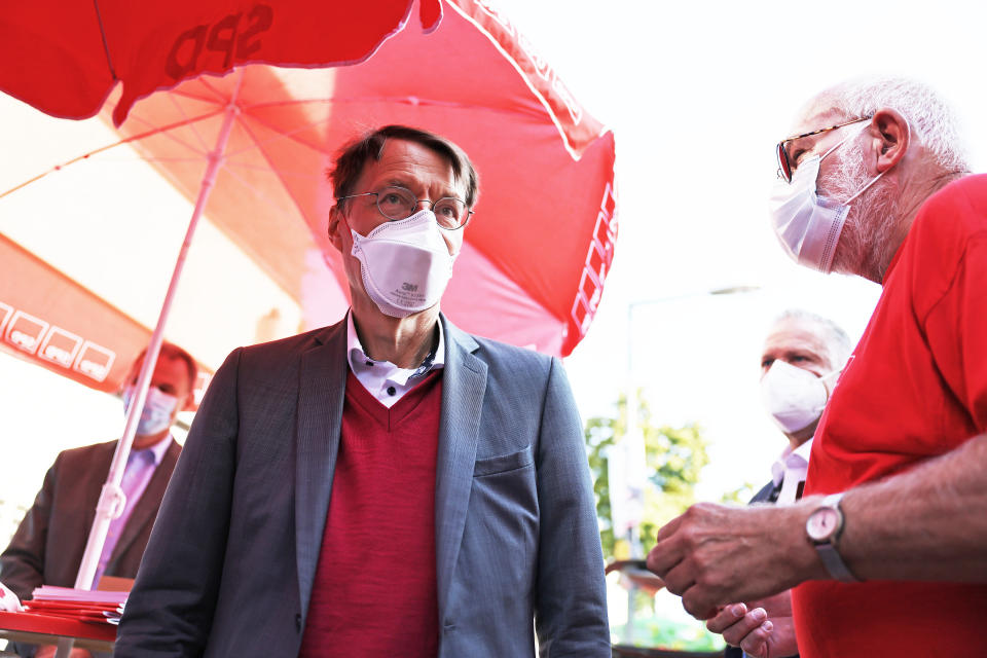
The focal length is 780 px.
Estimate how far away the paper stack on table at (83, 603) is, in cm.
230.1
